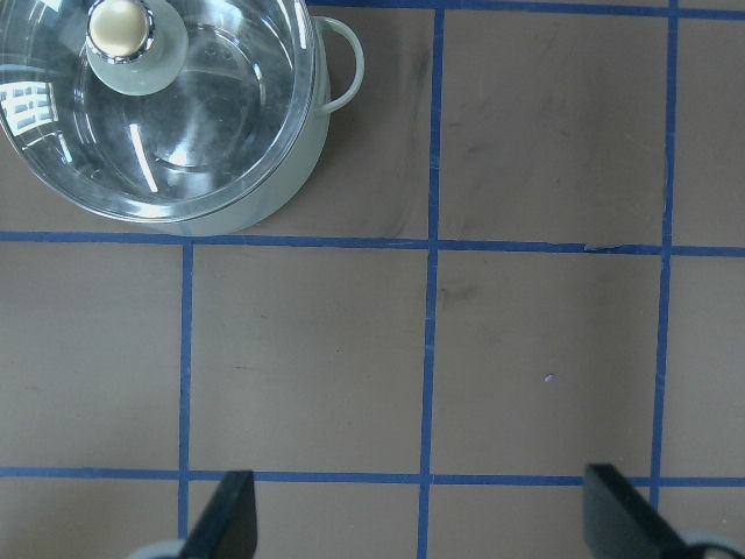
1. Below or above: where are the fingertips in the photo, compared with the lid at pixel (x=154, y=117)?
below
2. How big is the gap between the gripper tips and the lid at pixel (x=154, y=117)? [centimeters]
around 42.0 centimeters
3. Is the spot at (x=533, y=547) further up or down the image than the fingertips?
down
